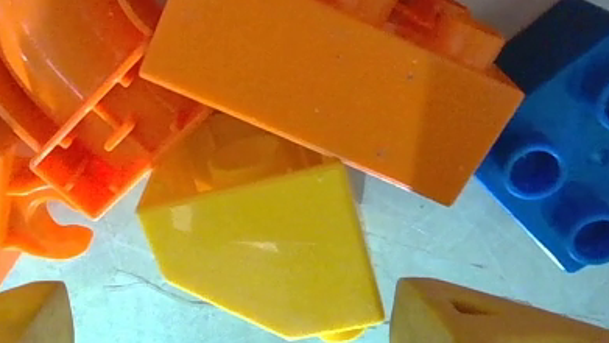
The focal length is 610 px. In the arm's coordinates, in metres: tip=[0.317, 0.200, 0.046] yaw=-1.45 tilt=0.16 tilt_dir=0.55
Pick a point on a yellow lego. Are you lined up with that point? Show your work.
Yellow lego: pixel (249, 220)
Spot straight below the gripper: (230, 306)
Error right in the picture ≈ 0.003 m
Error up in the picture ≈ 0.015 m
Picture right, in the arm's axes = (cos(yaw), sin(yaw)) = (cos(-1.45), sin(-1.45)) = (0.121, -0.993)
Picture up, in the arm's axes = (-sin(yaw), cos(yaw)) = (0.993, 0.121)
Move = error right × picture right + error up × picture up = 0.003 × (0.121, -0.993) + 0.015 × (0.993, 0.121) = (0.015, -0.001) m
Goal = tip + move = (0.317, 0.200) + (0.015, -0.001) = (0.332, 0.199) m
Distance to move = √(0.015² + (-0.001)²) = 0.015 m
Lined up (within 0.02 m)? 0.015 < 0.02, so yes
